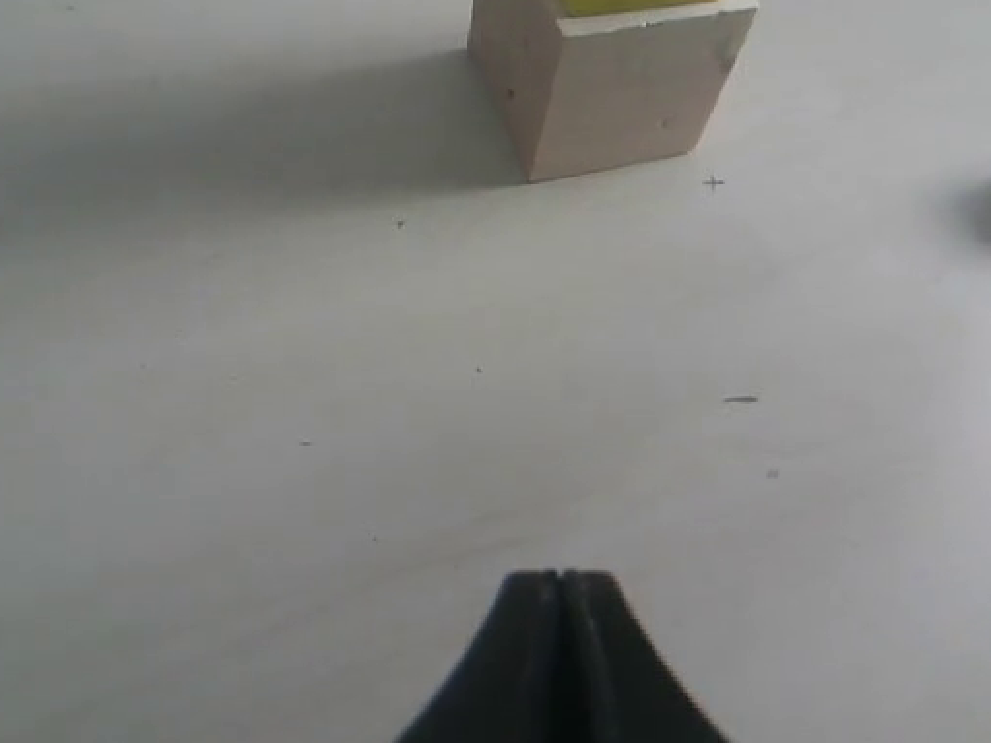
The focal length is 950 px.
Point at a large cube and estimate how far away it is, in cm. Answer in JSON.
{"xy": [598, 92], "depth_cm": 36.1}
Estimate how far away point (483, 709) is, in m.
0.08
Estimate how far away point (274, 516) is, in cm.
31.5
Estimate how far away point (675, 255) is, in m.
0.39
